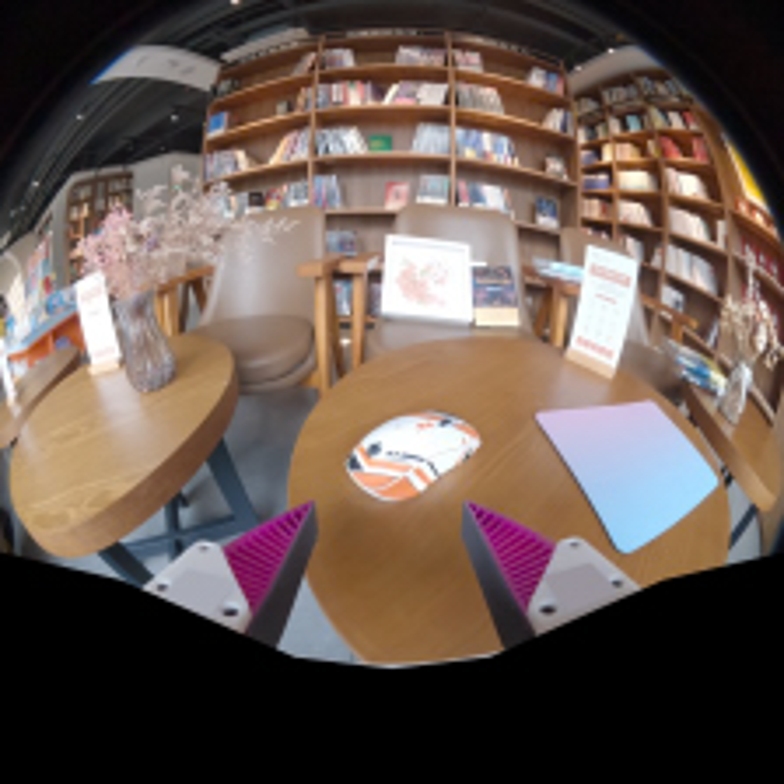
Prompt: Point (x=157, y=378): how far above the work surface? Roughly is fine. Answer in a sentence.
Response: It's 18 mm up.

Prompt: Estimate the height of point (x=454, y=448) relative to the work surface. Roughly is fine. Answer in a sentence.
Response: It's 24 mm up.

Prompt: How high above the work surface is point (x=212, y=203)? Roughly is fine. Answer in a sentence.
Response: Its height is 251 mm.

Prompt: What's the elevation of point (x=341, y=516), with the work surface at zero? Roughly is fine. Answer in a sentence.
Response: Its height is 0 mm.

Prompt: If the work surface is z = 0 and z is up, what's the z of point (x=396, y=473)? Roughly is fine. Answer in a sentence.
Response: Its height is 21 mm.

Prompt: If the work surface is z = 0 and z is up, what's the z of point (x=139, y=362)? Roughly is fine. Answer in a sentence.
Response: It's 49 mm up.

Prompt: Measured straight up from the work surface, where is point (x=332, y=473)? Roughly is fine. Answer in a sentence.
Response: It's 0 mm up.

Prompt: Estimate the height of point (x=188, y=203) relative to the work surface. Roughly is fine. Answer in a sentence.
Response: Its height is 260 mm.

